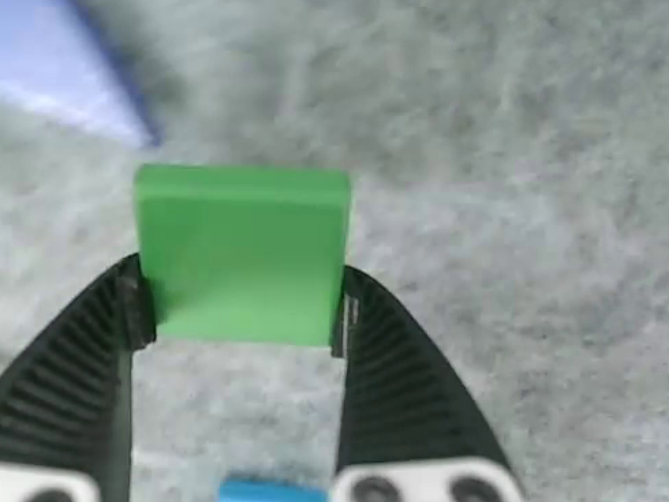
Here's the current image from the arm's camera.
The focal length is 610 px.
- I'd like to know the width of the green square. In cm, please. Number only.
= 3.5
